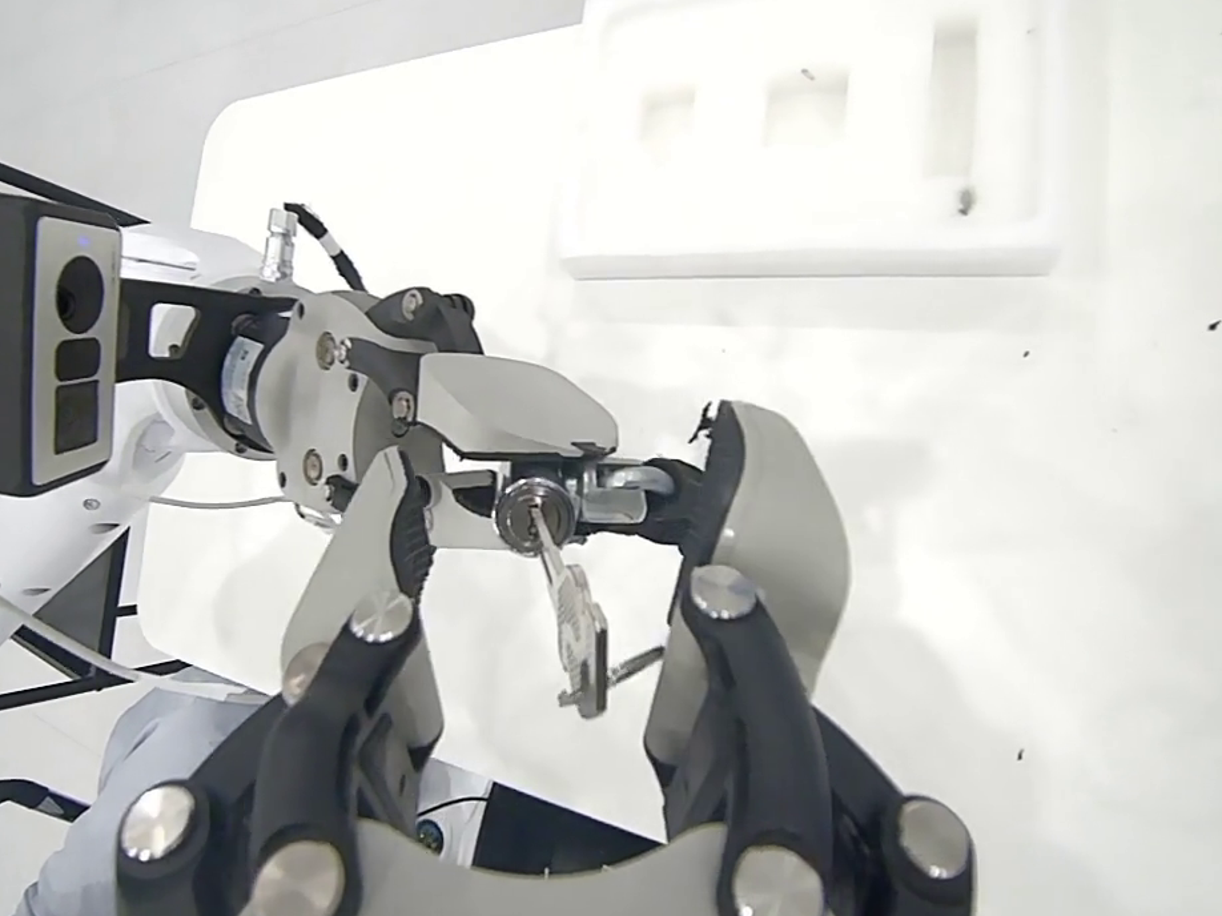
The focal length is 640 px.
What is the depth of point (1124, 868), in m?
0.32
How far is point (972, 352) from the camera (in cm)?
37.3
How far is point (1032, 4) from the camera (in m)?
0.34
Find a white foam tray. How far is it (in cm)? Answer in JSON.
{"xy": [1011, 112], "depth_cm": 34.4}
